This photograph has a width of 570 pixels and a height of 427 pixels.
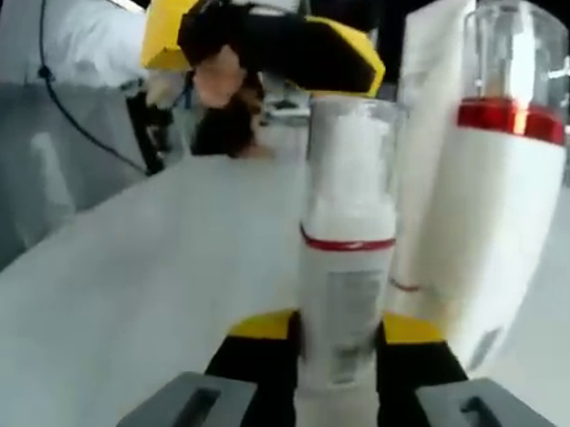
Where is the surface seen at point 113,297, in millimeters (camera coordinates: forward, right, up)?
(161, -123, -61)

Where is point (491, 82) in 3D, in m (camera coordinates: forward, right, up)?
(0.068, 0.071, 0.046)

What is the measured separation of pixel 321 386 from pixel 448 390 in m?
0.058

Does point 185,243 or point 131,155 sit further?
point 131,155

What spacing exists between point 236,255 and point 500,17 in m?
0.235

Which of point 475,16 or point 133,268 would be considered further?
point 133,268

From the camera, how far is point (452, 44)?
3.45 inches

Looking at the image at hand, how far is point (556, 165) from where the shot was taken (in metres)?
0.057

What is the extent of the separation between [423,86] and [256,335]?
0.428ft

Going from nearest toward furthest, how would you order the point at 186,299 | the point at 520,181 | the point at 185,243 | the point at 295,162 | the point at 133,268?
the point at 520,181, the point at 186,299, the point at 133,268, the point at 185,243, the point at 295,162

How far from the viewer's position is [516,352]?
104mm

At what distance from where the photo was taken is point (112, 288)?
0.556 feet

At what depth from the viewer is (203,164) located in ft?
2.042

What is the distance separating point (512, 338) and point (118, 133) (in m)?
0.626

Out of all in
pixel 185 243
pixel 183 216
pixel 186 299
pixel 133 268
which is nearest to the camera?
pixel 186 299

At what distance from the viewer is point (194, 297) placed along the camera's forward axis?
174 mm

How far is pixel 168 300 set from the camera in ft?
0.552

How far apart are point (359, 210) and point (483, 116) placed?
2.14 inches

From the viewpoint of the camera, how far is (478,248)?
0.248 feet

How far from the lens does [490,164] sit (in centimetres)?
6.8

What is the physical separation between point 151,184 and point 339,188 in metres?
0.442

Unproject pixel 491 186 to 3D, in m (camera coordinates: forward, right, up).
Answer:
(0.068, 0.064, 0.007)

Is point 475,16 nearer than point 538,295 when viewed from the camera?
Yes
